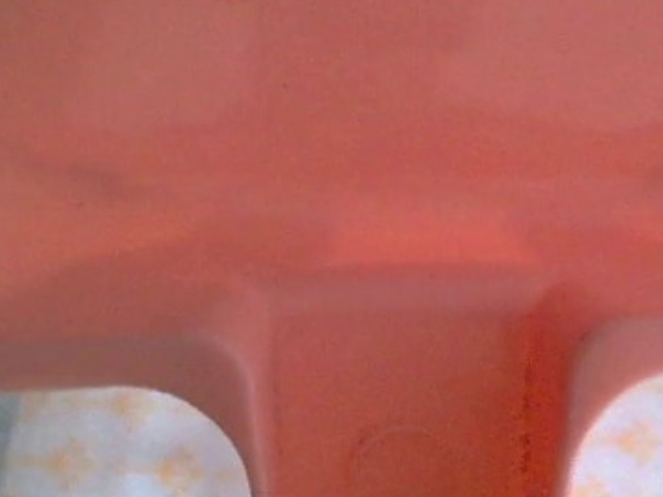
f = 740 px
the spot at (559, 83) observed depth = 0.082 metres
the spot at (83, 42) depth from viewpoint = 0.085 metres
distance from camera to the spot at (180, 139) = 0.087 metres
